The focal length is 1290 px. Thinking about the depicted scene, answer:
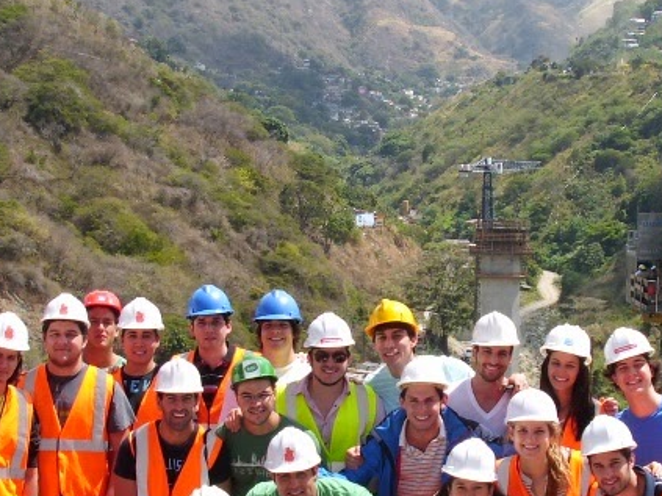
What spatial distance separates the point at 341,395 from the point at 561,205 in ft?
235

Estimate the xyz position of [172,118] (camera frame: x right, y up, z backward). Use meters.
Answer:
(-5.78, 4.77, -48.71)

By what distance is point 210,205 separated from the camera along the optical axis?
142 ft

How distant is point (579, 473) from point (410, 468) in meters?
0.67

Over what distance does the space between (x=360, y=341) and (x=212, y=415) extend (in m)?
37.3

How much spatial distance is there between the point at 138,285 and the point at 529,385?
3026 cm

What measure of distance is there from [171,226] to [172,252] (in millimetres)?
2064

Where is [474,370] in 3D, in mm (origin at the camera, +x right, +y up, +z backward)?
(604, -512, -5359)

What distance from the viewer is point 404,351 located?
5.54 meters

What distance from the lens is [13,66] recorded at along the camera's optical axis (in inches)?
1689

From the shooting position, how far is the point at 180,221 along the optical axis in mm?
40680

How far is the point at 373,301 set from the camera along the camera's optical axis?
49747 mm

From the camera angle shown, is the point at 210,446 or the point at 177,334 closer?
the point at 210,446

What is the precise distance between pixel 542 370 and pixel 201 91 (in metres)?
49.2

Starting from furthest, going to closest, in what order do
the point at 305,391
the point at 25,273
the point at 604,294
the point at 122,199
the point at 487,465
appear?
the point at 604,294
the point at 122,199
the point at 25,273
the point at 305,391
the point at 487,465

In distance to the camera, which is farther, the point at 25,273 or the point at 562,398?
the point at 25,273

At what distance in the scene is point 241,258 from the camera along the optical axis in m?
42.3

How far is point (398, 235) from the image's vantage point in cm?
6289

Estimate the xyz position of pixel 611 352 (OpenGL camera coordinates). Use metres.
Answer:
(1.10, -0.41, -4.99)

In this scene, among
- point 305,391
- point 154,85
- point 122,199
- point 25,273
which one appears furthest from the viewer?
point 154,85

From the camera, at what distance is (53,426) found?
546 cm

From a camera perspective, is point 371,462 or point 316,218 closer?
point 371,462

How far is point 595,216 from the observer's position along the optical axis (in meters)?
72.0
